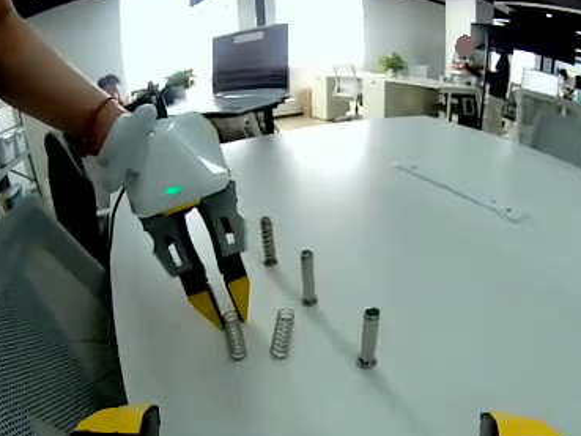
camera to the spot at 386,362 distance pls Depth: 24.9 cm.
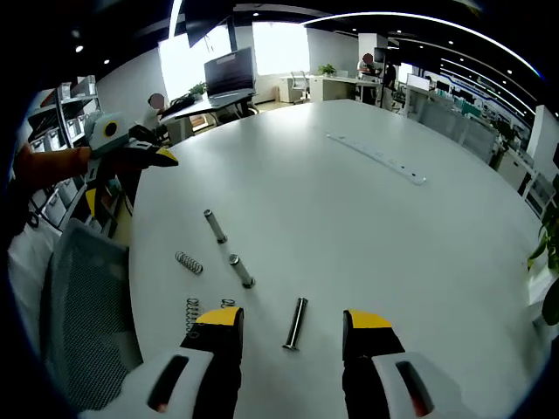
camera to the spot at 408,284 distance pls Depth: 19.0 cm.
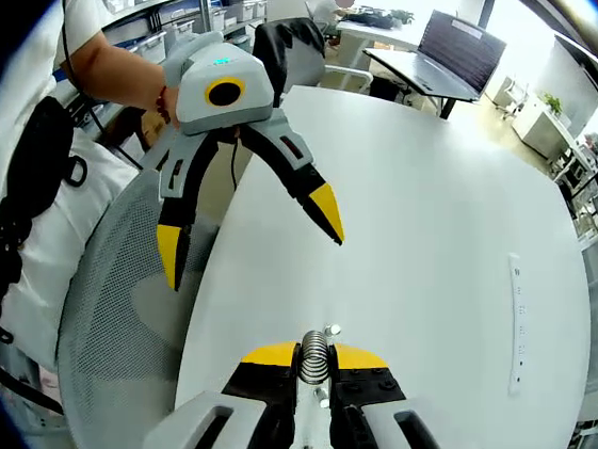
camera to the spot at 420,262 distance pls Depth: 45.0 cm.
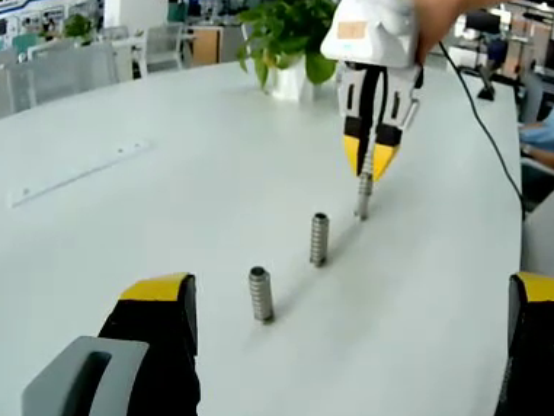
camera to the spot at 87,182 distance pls Depth: 41.2 cm.
